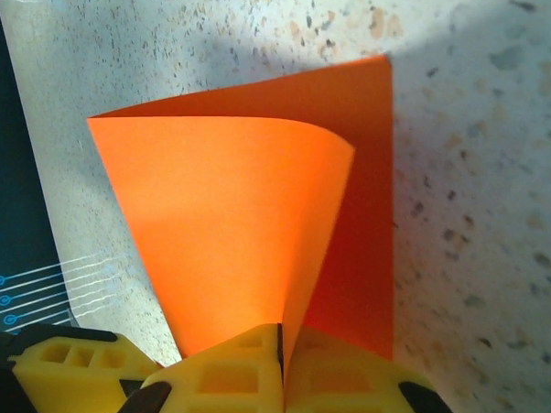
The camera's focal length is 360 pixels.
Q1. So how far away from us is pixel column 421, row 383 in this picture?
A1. The camera is 6.1 centimetres from pixel column 421, row 383.

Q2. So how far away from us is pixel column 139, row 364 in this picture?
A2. The camera is 15.3 centimetres from pixel column 139, row 364.

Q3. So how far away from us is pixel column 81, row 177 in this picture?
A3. The camera is 31.7 centimetres from pixel column 81, row 177.

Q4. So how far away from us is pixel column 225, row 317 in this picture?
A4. The camera is 12.3 centimetres from pixel column 225, row 317.

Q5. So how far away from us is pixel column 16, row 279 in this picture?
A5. The camera is 60.6 centimetres from pixel column 16, row 279.

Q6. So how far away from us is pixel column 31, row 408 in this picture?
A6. The camera is 14.3 centimetres from pixel column 31, row 408.

